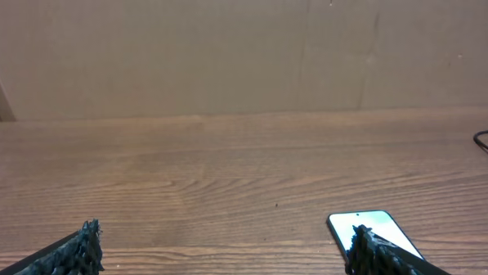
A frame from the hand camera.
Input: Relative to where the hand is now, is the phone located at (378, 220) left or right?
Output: right
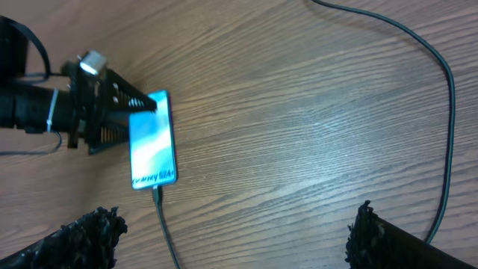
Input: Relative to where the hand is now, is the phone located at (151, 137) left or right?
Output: left
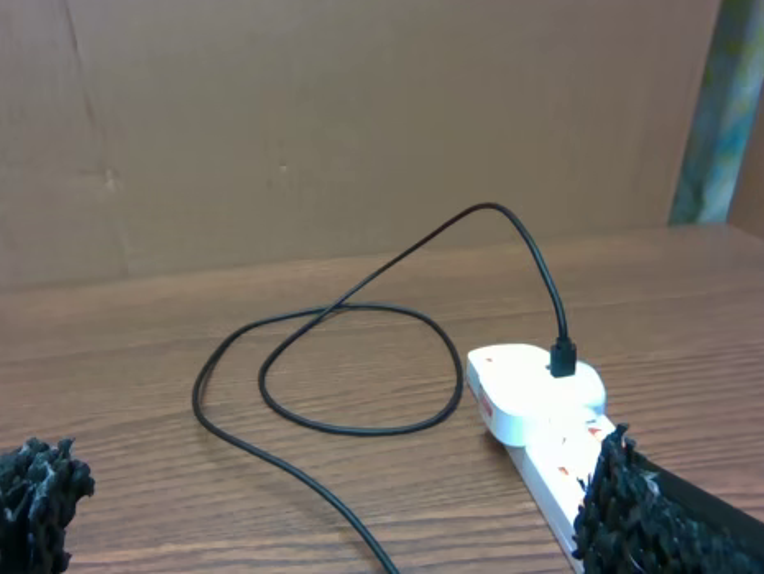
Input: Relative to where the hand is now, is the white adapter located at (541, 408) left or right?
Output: right
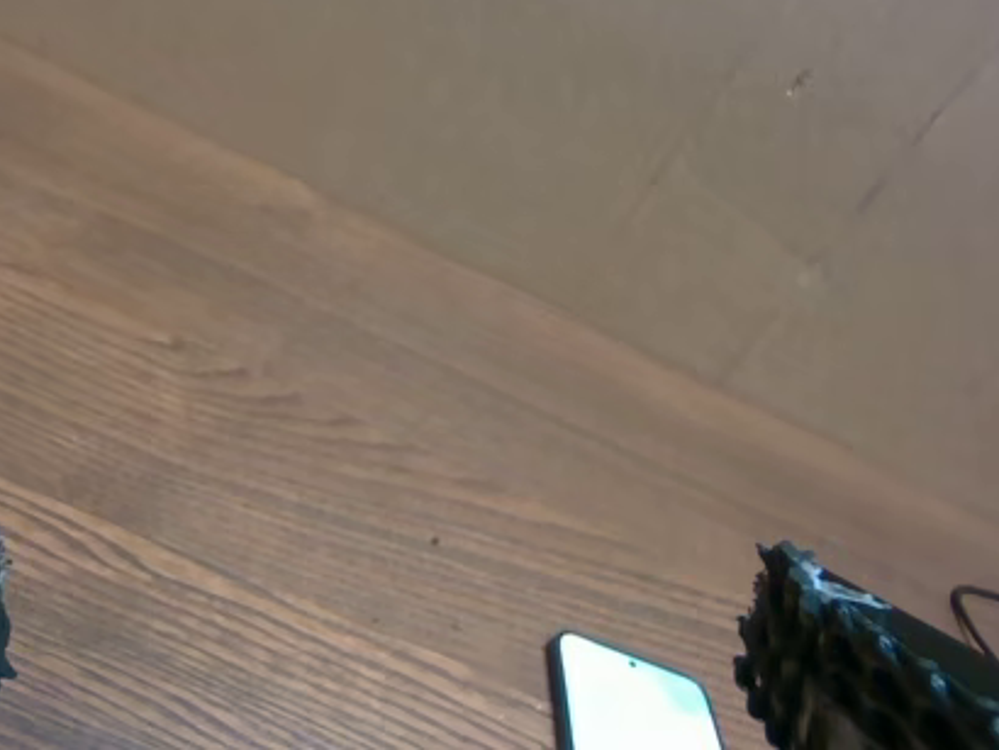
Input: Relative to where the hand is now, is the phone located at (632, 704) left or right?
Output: right
